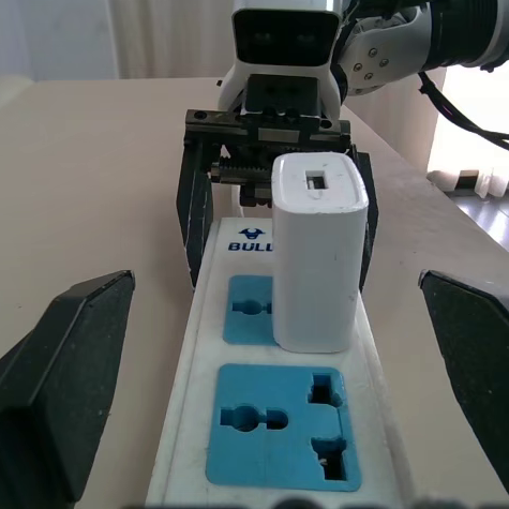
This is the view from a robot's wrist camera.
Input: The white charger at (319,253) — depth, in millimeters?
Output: 112 millimeters
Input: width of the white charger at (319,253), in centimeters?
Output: 2.4 centimeters
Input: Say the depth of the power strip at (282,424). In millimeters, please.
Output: 113 millimeters
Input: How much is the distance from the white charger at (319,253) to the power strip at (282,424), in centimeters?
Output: 4.7 centimeters
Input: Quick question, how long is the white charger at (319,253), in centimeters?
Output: 6.1 centimeters
